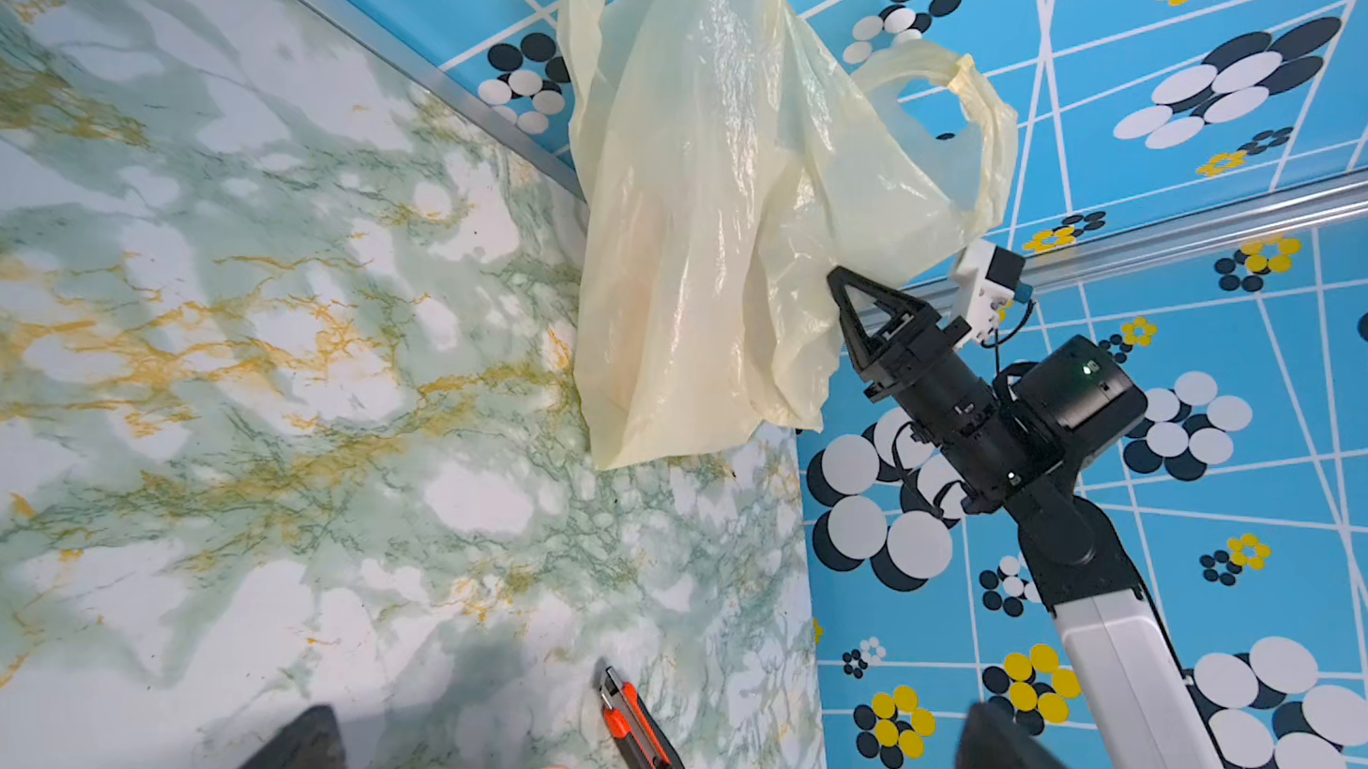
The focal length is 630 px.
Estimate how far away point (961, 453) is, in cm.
47.2
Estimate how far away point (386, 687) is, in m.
0.32
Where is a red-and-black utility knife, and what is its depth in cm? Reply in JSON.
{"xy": [648, 745], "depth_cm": 46.5}
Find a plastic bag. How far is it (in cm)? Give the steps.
Pixel: (703, 193)
Endpoints: (578, 171), (1014, 150)
Apparent size = √((1014 − 578)² + (171 − 150)²) = 437 px
True size ≈ 29.5 cm
Distance from the camera = focal length × true size ÷ apparent size = 630 × 29.5 ÷ 437 = 42.5 cm
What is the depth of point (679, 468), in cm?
59.6
